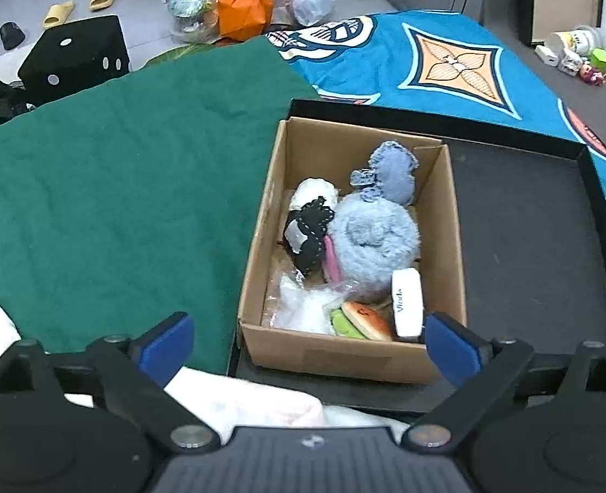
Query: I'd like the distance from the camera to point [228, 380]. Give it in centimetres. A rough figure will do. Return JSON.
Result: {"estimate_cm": 28}
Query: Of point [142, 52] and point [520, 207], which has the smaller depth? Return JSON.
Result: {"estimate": "point [520, 207]"}
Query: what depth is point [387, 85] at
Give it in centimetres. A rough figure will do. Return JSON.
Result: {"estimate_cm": 53}
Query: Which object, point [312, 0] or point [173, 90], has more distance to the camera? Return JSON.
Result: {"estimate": "point [312, 0]"}
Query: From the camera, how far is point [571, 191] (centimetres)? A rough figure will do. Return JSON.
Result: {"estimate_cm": 44}
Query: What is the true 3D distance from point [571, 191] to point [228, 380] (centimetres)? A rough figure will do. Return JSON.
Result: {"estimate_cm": 46}
